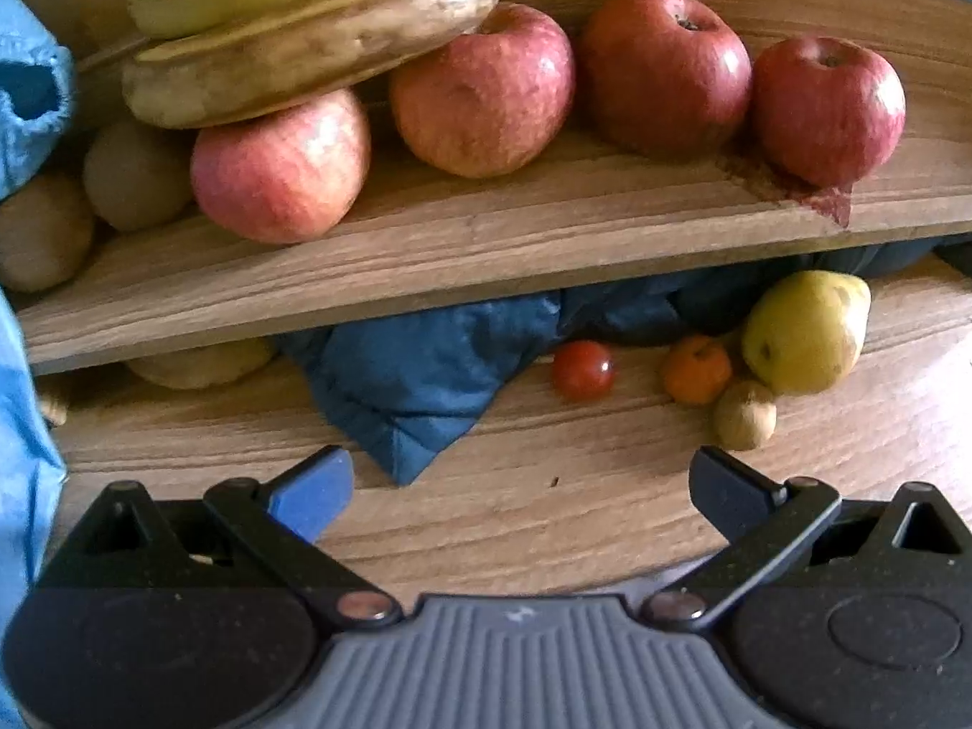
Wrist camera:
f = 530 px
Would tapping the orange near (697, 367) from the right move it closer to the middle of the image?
yes
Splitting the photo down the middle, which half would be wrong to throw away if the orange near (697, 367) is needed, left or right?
right
